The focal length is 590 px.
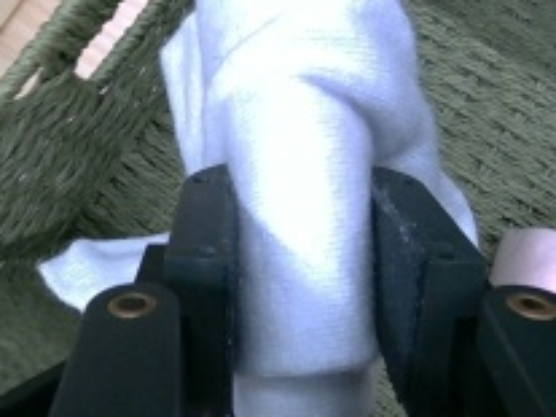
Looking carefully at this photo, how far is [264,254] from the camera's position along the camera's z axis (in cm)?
8.7

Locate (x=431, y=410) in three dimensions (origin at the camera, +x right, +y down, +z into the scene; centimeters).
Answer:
(2.1, 2.7, 8.2)

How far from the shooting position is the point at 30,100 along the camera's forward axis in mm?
168

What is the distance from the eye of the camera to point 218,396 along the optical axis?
8.0 centimetres

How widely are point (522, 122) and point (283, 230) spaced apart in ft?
0.705

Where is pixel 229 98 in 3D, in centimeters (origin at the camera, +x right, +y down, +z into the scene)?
(-0.8, -1.7, 9.1)

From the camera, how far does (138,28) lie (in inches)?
8.16

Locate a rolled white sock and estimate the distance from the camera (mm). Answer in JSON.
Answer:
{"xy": [296, 98], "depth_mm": 88}

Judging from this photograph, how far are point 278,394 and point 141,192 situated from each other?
7.53 inches

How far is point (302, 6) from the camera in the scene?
9.2 cm

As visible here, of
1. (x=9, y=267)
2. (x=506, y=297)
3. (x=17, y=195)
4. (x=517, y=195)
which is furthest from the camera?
(x=517, y=195)

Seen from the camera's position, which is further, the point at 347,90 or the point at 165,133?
the point at 165,133

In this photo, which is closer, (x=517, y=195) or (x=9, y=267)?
(x=9, y=267)

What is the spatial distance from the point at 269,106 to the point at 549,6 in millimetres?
234

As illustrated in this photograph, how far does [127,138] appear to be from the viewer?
0.843ft

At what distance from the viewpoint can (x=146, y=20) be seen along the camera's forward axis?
0.208m

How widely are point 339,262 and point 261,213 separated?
13mm

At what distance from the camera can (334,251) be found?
86 millimetres
